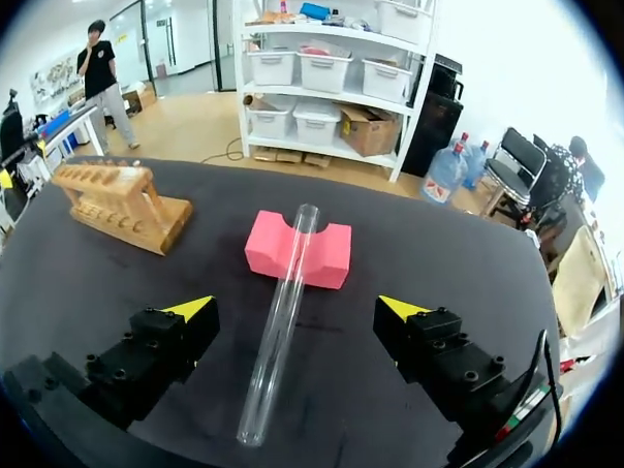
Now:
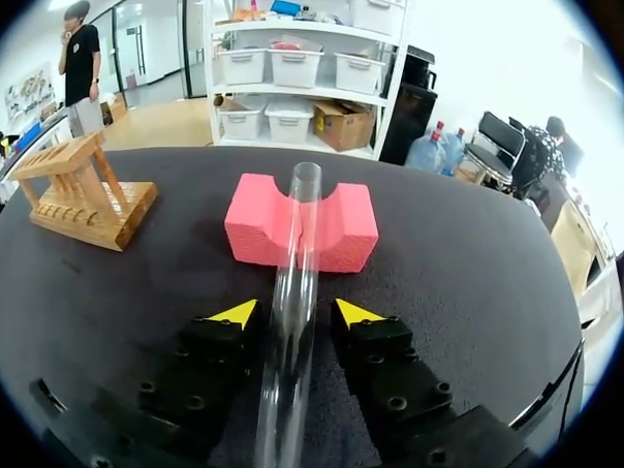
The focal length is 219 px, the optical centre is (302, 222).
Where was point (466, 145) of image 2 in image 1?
[487, 160]
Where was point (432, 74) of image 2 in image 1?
[459, 85]
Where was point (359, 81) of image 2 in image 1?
[385, 88]
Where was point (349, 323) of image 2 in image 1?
moved
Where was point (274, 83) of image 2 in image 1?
[302, 86]
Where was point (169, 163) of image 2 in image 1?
[201, 180]
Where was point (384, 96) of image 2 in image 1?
[410, 105]
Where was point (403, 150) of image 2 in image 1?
[426, 159]
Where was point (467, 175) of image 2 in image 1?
[489, 188]
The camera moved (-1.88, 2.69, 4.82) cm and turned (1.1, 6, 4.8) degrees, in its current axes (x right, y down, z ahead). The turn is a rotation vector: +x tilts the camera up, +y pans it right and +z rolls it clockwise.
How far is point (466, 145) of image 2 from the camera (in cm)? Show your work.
Same point in image 1: (487, 160)
Lens distortion: too large to triangulate
Depth ~ 92.8 cm
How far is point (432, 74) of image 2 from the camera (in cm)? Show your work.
Same point in image 1: (459, 85)
Lens distortion: too large to triangulate
Depth ~ 113.6 cm
